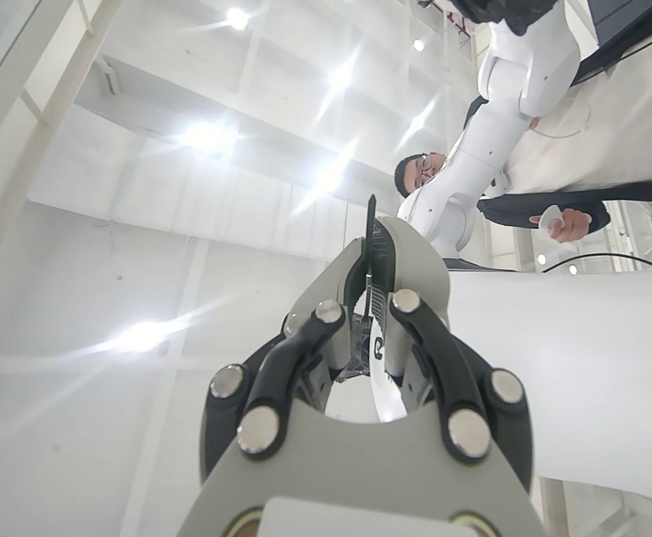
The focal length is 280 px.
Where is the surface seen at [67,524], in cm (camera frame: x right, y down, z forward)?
(-272.7, 271.7, 377.7)

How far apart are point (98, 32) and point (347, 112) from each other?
367.9 centimetres

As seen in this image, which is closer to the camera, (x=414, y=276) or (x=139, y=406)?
(x=414, y=276)

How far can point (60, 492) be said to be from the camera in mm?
3800

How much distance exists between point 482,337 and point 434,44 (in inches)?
288.30

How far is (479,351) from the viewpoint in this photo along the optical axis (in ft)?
1.037

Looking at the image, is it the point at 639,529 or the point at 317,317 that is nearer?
the point at 317,317

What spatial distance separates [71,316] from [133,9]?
175.98 inches

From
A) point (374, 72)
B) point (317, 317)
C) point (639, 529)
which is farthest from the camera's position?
point (374, 72)

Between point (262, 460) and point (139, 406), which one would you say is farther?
point (139, 406)

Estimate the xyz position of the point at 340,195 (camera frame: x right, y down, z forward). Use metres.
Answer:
(0.325, -1.449, 5.229)

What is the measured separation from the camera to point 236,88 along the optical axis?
177.87 inches

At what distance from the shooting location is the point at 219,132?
15.802 feet

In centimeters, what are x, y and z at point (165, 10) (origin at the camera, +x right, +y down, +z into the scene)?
(-249.1, -409.2, 429.1)

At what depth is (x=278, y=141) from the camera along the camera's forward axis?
4.829 metres

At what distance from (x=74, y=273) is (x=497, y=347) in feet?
16.937

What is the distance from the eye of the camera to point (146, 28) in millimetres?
4250

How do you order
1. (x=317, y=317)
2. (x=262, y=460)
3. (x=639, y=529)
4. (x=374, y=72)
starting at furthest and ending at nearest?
(x=374, y=72)
(x=639, y=529)
(x=317, y=317)
(x=262, y=460)

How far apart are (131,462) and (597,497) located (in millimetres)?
5778

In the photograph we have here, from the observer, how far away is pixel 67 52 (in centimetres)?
387.4

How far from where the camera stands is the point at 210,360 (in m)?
4.511

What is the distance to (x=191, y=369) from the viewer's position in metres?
4.428

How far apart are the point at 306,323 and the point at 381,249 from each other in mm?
43
